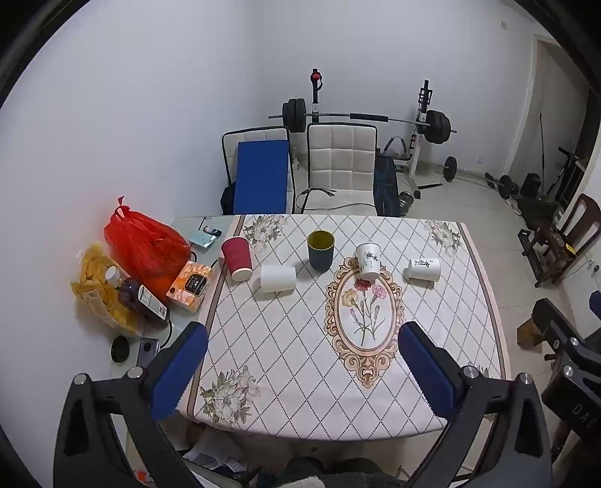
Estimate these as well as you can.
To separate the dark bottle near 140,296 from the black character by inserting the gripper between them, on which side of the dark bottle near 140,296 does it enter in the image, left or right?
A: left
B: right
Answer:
B
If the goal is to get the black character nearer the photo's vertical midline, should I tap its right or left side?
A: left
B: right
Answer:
B
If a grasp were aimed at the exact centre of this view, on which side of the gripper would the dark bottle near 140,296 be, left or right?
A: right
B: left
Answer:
B
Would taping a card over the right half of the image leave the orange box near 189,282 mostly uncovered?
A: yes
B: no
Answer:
A
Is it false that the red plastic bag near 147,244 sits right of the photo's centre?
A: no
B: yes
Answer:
B
